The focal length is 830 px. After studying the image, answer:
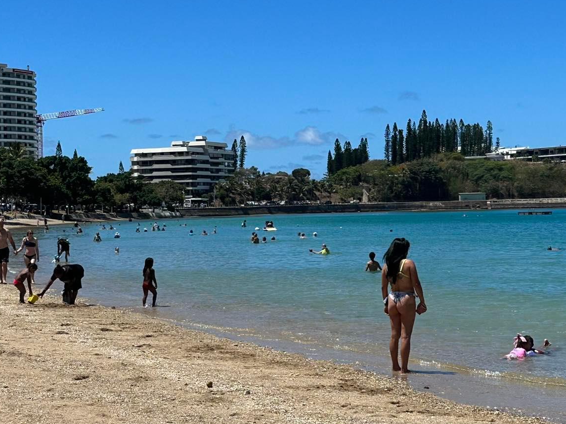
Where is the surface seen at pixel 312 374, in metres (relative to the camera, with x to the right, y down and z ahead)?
(0.40, 2.17, 11.04)

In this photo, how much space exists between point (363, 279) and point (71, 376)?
1988 centimetres

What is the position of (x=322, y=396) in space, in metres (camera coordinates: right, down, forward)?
(0.45, 2.12, 9.53)

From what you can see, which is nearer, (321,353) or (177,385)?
(177,385)

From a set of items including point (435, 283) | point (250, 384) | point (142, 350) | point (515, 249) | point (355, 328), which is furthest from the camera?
point (515, 249)

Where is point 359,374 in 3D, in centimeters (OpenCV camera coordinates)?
(103, 219, 1119)

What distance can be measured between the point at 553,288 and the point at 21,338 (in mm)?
18303

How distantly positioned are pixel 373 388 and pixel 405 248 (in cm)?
177

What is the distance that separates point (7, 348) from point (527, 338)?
779 cm

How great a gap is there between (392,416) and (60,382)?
12.2ft

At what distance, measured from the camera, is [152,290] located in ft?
68.0

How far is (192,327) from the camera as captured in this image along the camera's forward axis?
16.5 m

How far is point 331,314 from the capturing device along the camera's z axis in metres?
19.1

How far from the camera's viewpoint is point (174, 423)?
7642mm

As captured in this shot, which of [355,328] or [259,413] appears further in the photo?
[355,328]

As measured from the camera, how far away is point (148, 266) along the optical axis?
20.3 m

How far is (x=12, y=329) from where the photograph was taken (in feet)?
45.1

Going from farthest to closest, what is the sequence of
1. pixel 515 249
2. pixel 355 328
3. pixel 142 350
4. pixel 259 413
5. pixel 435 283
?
pixel 515 249, pixel 435 283, pixel 355 328, pixel 142 350, pixel 259 413

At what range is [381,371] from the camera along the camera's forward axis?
11.6m

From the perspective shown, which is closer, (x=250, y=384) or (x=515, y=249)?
(x=250, y=384)

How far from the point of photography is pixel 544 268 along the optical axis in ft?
113

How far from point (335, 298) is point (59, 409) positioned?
1495cm

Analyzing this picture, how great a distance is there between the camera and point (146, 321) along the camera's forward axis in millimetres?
16945
